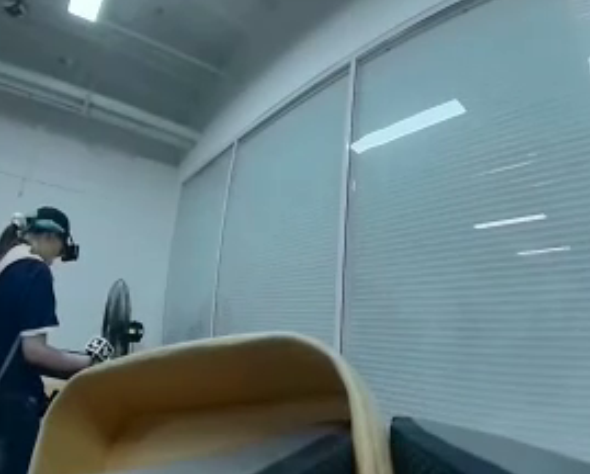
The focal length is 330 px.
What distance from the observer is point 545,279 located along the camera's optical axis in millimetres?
621

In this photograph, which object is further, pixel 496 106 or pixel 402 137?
pixel 402 137

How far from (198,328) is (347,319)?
133.9cm

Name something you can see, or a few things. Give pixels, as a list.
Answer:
- person (18,332)

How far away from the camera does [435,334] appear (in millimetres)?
833

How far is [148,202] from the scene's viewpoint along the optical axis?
301.0 cm

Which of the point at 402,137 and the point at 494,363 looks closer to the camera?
the point at 494,363

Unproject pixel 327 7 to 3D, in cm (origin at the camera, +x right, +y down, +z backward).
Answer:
(12.7, -134.2, -175.5)

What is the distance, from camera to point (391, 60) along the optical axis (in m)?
1.236

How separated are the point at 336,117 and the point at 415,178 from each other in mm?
580

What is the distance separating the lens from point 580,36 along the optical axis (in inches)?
24.76

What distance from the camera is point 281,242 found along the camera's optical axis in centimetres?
154.2

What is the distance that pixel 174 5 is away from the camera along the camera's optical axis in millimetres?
2526

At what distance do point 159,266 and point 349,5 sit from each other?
7.988 ft

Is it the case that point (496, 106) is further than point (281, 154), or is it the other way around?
point (281, 154)

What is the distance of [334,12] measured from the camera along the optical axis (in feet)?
5.540

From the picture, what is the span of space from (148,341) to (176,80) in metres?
2.355

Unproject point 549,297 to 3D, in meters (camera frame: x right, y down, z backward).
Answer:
(0.578, 0.137, -0.604)
